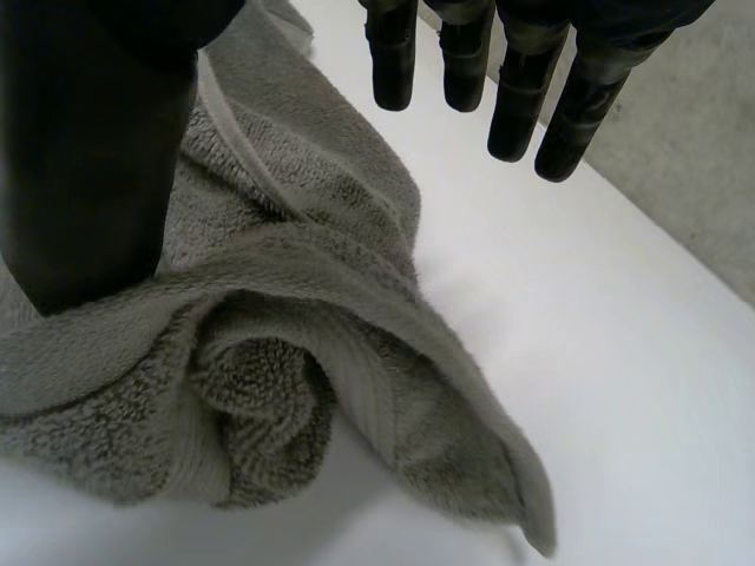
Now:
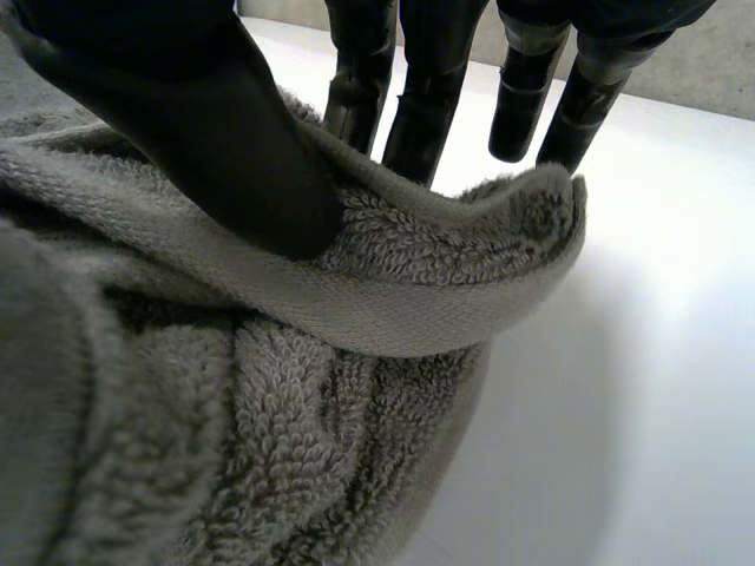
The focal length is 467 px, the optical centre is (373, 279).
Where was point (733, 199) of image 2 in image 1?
[526, 199]
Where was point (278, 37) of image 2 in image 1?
out of view
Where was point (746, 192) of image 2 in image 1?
[536, 198]
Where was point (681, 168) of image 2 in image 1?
[514, 171]
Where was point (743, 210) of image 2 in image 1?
[526, 206]
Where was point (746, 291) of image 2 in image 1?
[490, 240]
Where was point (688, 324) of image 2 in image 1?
[452, 243]
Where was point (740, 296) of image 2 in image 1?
[485, 241]
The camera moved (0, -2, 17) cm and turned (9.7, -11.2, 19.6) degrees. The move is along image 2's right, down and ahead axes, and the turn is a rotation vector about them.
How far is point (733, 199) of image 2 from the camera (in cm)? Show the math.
In image 1: (526, 199)
Lens distortion: small
Corrected for the turn = (526, 199) rotated by (-9.7, 11.2, -19.6) degrees = (603, 209)
Parallax in x = 603 - 733 = -130 px
Pixels from centre = 603 - 373 = 230 px
Depth = (focal length * move right - pixels from centre * move ahead) / parallax = (467 * 0 - 230 * 17) / (-130) = (0 - 3910) / (-130) = -3910 / (-130) = 30.1 cm
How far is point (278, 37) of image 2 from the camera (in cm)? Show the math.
In image 1: out of view, so can't triangulate
Depth by eye: about 66.9 cm
